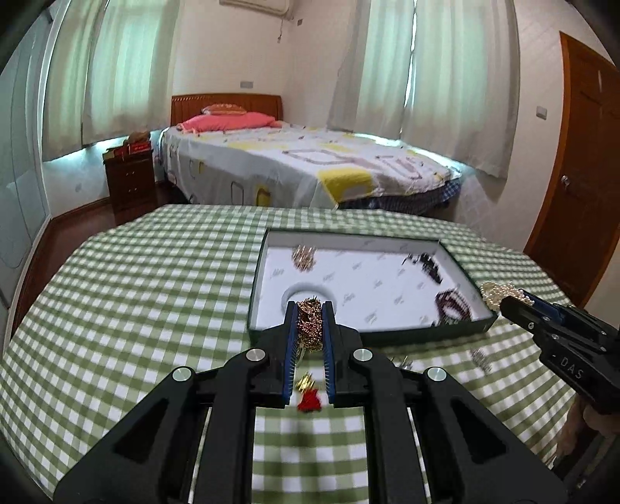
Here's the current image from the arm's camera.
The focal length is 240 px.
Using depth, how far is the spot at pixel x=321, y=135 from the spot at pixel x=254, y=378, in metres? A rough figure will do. 1.9 metres
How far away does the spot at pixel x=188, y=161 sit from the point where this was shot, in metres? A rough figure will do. 1.2 metres
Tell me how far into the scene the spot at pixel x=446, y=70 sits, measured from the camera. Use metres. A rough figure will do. 1.2 metres
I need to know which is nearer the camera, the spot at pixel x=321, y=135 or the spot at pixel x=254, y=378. the spot at pixel x=254, y=378
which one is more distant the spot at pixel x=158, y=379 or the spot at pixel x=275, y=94 the spot at pixel x=275, y=94
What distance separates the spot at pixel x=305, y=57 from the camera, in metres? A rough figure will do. 2.1 metres
